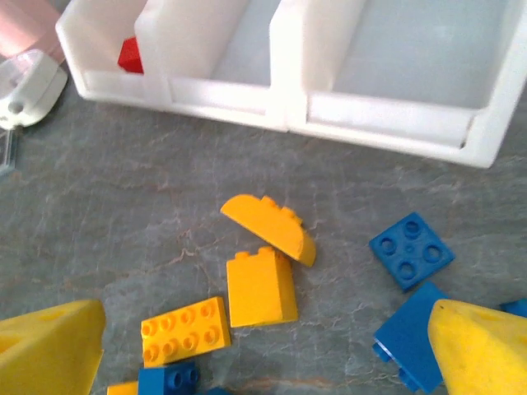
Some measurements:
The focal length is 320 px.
**Question:** is the blue brick seen at x=176, y=378 close enough for the fingertips if they can only reach 100 mm? Format: JSON
**Answer:** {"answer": false}

**Question:** Quick question: the yellow brick seen at x=194, y=329 or the blue lego seen at x=412, y=253, which is farther from the gripper's fingertips? Format: JSON
**Answer:** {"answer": "yellow brick"}

